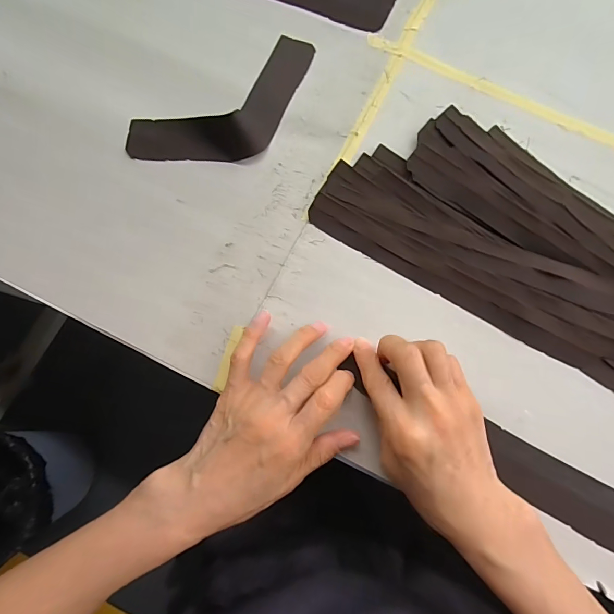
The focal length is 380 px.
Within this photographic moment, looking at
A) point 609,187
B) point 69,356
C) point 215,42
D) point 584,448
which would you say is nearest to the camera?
point 584,448

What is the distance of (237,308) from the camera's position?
12.33 inches

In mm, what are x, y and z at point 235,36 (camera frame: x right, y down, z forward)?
(-73, -275, 384)

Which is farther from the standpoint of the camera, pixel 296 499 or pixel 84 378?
pixel 84 378

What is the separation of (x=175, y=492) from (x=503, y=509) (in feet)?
0.690

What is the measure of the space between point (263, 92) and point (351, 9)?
13.9 centimetres

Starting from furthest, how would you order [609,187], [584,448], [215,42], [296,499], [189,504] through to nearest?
1. [296,499]
2. [215,42]
3. [609,187]
4. [584,448]
5. [189,504]

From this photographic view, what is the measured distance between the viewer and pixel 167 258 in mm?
327

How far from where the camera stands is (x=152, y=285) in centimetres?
31.9

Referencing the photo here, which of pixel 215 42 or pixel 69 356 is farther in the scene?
pixel 69 356

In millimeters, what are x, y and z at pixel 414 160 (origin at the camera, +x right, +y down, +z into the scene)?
(96, -132, 341)

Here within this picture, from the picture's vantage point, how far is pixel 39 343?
0.948m

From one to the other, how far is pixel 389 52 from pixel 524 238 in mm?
227

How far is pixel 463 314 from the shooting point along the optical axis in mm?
311

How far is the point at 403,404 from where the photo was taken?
0.817 feet

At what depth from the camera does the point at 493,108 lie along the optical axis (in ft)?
1.192

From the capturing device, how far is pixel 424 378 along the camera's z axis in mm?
244

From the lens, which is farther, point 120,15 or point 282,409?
point 120,15

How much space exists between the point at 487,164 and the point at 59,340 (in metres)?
1.044

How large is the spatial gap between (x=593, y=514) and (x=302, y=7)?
0.527 metres

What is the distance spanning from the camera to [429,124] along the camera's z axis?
34.8cm

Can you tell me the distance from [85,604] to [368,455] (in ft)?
0.700

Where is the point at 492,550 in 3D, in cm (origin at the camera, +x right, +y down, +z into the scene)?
(11.1, 14.7, 22.8)
